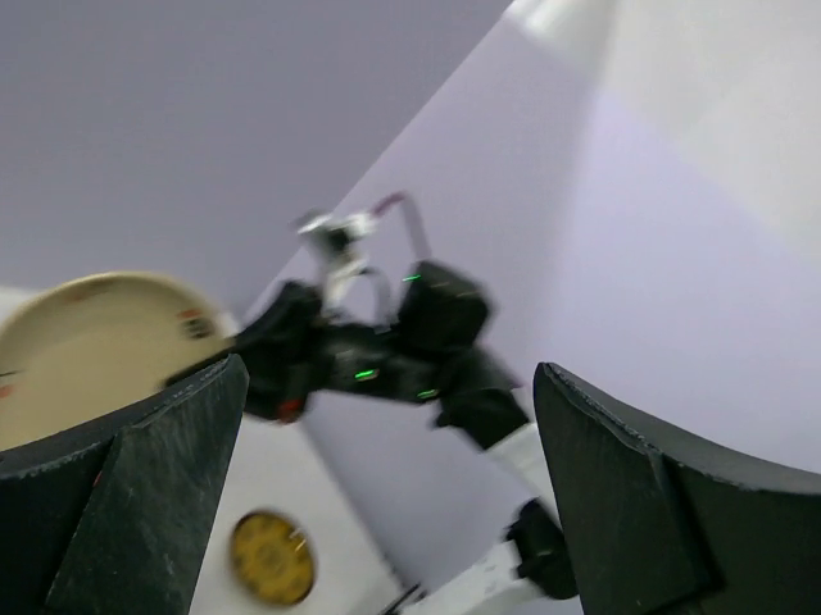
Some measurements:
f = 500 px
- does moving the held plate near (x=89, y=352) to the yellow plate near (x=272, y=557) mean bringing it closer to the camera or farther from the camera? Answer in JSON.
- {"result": "farther"}
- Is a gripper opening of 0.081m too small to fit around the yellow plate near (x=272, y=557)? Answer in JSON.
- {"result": true}
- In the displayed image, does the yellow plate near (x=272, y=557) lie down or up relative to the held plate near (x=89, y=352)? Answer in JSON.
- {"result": "down"}
